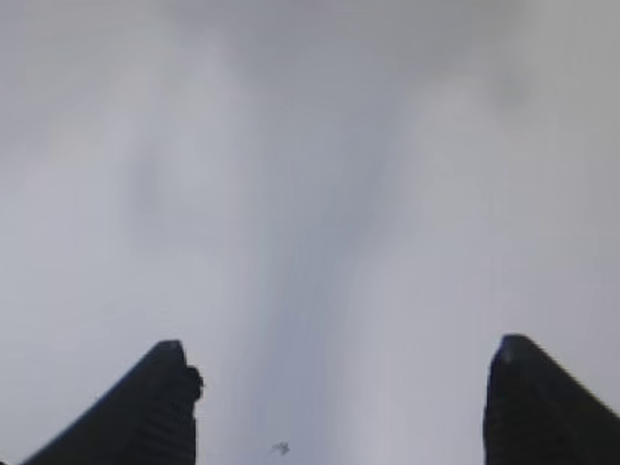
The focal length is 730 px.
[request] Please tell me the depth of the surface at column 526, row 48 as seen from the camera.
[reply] around 35.4 cm
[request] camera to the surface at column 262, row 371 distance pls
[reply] around 36.8 cm
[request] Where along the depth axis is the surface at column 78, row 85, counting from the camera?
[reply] around 36.7 cm
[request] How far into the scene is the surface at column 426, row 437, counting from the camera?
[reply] around 36.4 cm
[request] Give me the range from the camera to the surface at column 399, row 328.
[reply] around 36.3 cm
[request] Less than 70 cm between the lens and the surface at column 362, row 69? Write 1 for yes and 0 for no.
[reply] 1
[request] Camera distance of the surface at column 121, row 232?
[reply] around 36.9 cm
